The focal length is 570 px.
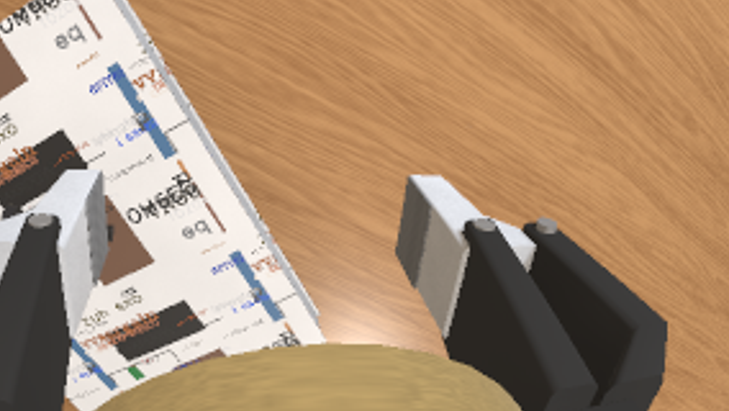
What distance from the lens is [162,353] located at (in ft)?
0.861

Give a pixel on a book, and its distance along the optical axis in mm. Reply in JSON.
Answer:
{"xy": [155, 178], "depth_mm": 221}

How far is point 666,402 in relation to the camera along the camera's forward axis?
432 mm

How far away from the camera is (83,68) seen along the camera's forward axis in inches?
7.65

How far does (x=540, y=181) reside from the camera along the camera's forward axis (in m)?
0.294

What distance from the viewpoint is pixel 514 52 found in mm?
259
